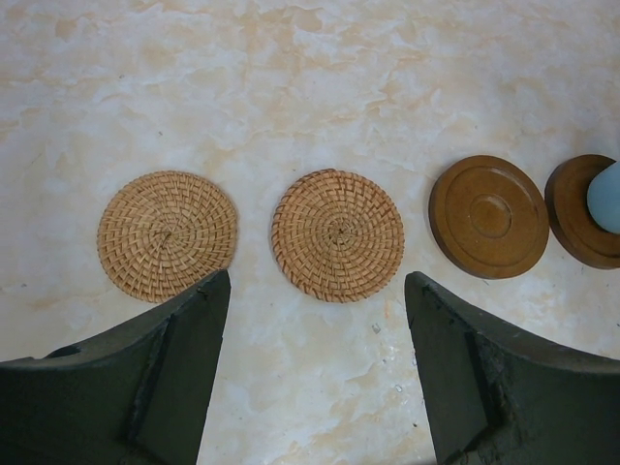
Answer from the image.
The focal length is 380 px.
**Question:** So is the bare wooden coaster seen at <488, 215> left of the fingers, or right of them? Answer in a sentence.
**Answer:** With the gripper as reference, the bare wooden coaster seen at <488, 215> sits to the right.

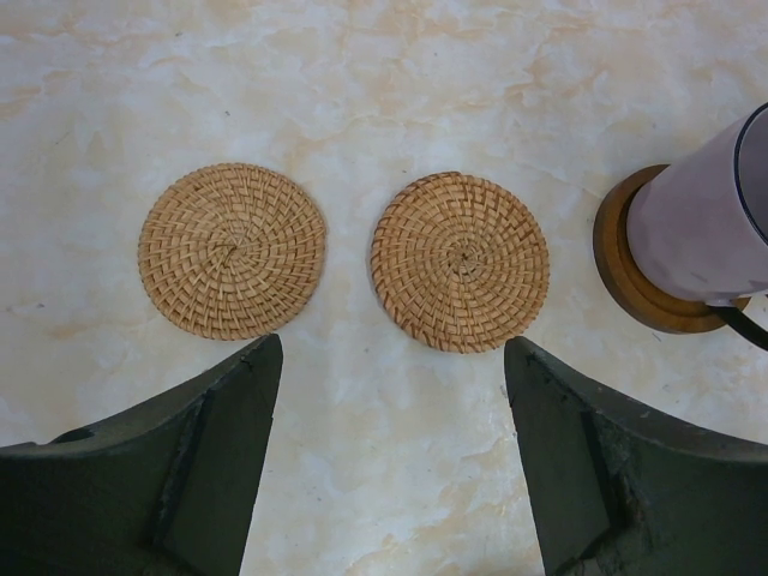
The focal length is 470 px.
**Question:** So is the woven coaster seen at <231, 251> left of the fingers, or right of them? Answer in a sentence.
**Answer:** With the gripper as reference, the woven coaster seen at <231, 251> sits to the left.

